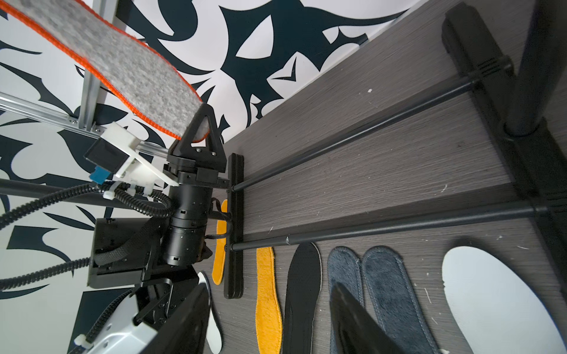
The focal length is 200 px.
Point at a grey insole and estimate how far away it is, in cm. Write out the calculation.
Location: (123, 70)
Endpoints: (89, 70), (120, 30)
Apparent size = sqrt((120 - 89)^2 + (70 - 30)^2) = 51 px
Real size: about 5.3 cm
Distance = focal length * real size / apparent size = 200 * 5.3 / 51 = 20.8 cm
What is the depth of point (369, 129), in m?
0.336
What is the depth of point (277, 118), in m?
0.567
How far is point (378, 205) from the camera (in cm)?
32.7
